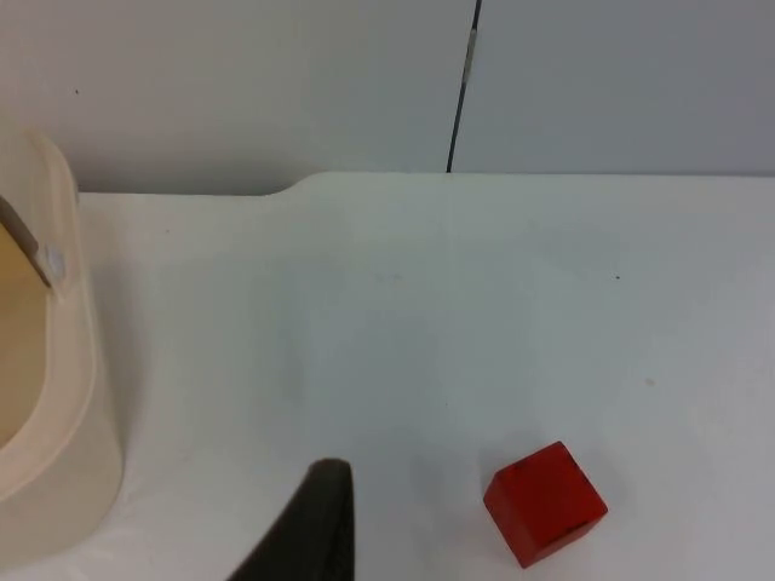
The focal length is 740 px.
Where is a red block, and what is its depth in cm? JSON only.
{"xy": [545, 502], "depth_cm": 44.1}
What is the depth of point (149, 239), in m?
0.60
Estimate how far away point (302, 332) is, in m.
0.56
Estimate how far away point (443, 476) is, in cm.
50.0
